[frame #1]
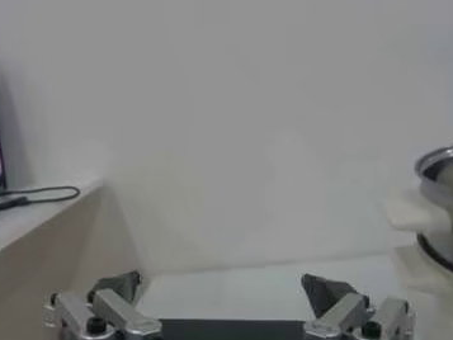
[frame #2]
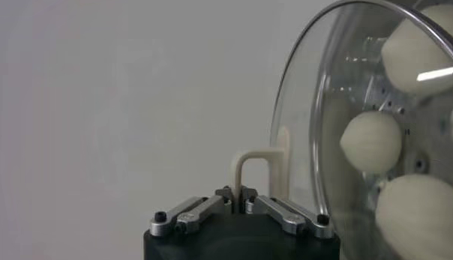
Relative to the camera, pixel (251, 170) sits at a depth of 54.4 centimetres.
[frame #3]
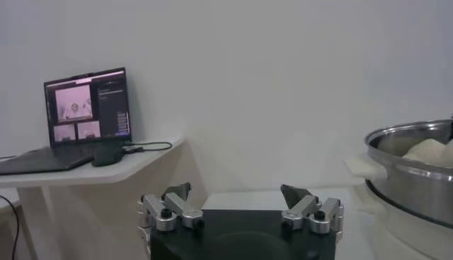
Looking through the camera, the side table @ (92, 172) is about 51.4 centimetres away.
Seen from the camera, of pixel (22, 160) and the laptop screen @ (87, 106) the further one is the laptop screen @ (87, 106).
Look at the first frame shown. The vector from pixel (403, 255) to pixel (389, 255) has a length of 30.8 centimetres.
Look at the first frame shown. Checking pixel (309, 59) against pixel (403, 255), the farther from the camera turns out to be pixel (309, 59).
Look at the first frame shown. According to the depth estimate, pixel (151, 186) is 76.8 centimetres from the camera.
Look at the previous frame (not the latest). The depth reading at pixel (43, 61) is 53.7 centimetres.
